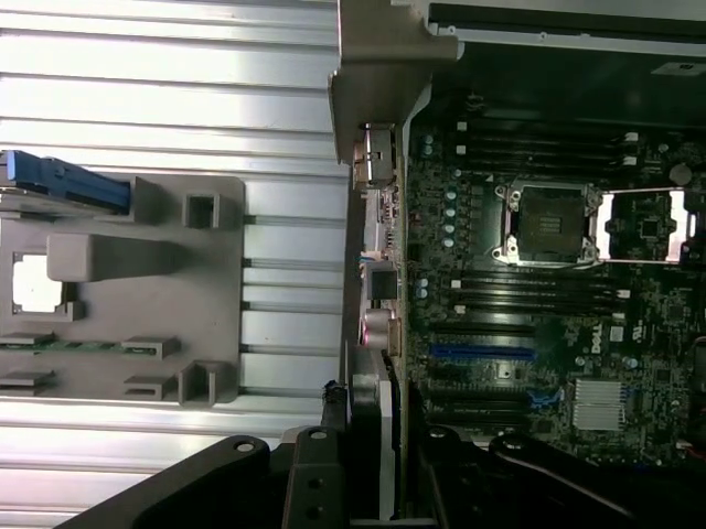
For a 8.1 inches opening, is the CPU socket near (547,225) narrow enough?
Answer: Yes
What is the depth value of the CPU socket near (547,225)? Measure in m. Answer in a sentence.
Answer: From the lens, the CPU socket near (547,225) is about 0.380 metres away.
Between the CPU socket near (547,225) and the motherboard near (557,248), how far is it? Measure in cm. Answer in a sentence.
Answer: A string stretched from the motherboard near (557,248) to the CPU socket near (547,225) would measure 2.2 centimetres.
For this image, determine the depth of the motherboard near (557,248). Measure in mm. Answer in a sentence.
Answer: Relative to the camera, the motherboard near (557,248) sits at a depth of 381 millimetres.
